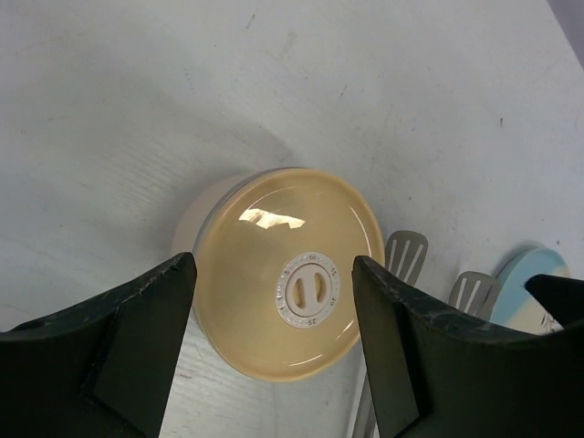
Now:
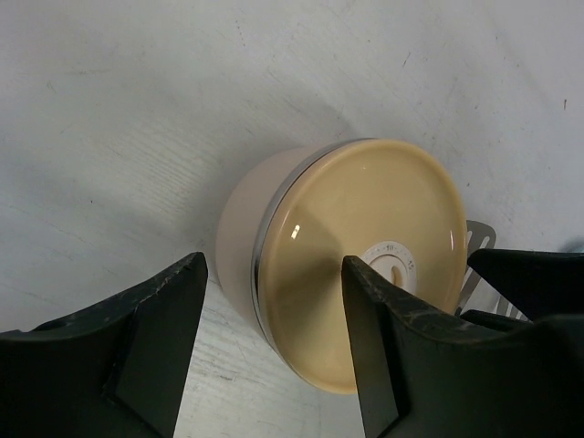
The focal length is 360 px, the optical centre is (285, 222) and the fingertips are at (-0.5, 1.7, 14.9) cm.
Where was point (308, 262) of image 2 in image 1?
[237, 270]
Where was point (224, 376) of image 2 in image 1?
[184, 374]
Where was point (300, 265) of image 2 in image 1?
[230, 273]
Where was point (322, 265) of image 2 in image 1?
[251, 273]
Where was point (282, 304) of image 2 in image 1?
[213, 305]
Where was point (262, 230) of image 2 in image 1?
[197, 245]
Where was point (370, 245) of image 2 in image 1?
[294, 255]
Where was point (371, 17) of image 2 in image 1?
[308, 58]
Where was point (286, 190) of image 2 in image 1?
[216, 211]
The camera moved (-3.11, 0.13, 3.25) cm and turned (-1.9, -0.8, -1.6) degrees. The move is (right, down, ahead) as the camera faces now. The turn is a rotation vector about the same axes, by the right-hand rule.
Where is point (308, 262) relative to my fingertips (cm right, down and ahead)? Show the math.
Same point in image 1: (237, 270)
Lens distortion: small
Without the rotation = (237, 270) rotated by (1.9, 0.8, 1.6) degrees = (241, 257)
Disparity in x = 241 - 308 = -67 px
Pixels from centre = 241 - 285 = -44 px
Depth = (focal length * move right - pixels from centre * move ahead) / disparity = (360 * (-3.11) - (-44) * 3.25) / (-67) = (-1119.6 - (-143)) / (-67) = -976.6 / (-67) = 14.6 cm
Right of the camera = (x - centre x) * depth / focal length = (308 - 285) * 14.6 / 360 = 0.9 cm
Down from the camera = (y - centre y) * depth / focal length = (262 - 222) * 14.6 / 360 = 1.6 cm
From the fingertips = (right, down, depth) - fingertips = (0.9, 1.6, 14.6) - (-0.5, 1.7, 14.9) = (1.4, -0.1, -0.3) cm
Between the fingers? yes
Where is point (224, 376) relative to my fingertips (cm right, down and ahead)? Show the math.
Same point in image 1: (184, 374)
Lens distortion: small
Without the rotation = (184, 374) rotated by (1.9, 0.8, 1.6) degrees = (187, 357)
Disparity in x = 187 - 224 = -37 px
Pixels from centre = 187 - 285 = -98 px
Depth = (focal length * move right - pixels from centre * move ahead) / disparity = (360 * (-3.11) - (-98) * 3.25) / (-37) = (-1119.6 - (-318.5)) / (-37) = -801.1 / (-37) = 21.7 cm
Right of the camera = (x - centre x) * depth / focal length = (224 - 285) * 21.7 / 360 = -3.7 cm
Down from the camera = (y - centre y) * depth / focal length = (376 - 222) * 21.7 / 360 = 9.3 cm
From the fingertips = (right, down, depth) - fingertips = (-3.7, 9.3, 21.7) - (-0.5, 1.7, 14.9) = (-3.2, 7.6, 6.8) cm
Between the fingers? no
